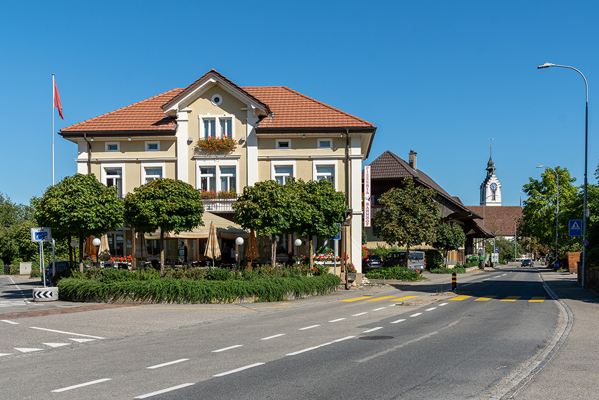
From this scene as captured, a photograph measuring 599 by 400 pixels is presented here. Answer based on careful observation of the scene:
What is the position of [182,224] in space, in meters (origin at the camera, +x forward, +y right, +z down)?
(23.73, -5.03, 1.05)

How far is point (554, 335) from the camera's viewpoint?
12656mm

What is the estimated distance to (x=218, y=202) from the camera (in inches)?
1232

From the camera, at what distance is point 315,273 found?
1058 inches

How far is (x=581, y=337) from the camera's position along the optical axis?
1236cm

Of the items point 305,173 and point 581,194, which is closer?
point 305,173

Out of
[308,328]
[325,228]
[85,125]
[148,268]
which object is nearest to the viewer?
[308,328]

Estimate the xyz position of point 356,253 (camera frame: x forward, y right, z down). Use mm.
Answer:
(31500, 3260, 3038)

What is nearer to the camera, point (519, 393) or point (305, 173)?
point (519, 393)

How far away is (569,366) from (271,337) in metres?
6.35

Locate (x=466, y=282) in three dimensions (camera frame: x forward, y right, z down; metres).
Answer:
(37.88, 11.47, 5.62)

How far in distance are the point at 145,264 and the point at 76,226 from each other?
4.41 m

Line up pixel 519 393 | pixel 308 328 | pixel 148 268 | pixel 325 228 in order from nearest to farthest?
pixel 519 393 < pixel 308 328 < pixel 148 268 < pixel 325 228

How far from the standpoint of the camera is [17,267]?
51.4m

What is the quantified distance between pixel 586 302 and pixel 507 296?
379 centimetres

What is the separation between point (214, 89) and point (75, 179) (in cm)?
1180

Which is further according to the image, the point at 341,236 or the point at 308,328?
the point at 341,236

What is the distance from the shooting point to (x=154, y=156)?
32.4 meters

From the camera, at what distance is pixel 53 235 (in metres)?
23.4

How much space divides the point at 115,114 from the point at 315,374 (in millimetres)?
28872

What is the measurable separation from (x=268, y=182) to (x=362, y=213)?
8832mm

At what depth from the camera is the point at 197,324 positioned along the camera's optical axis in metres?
16.0

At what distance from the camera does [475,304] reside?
67.5 feet
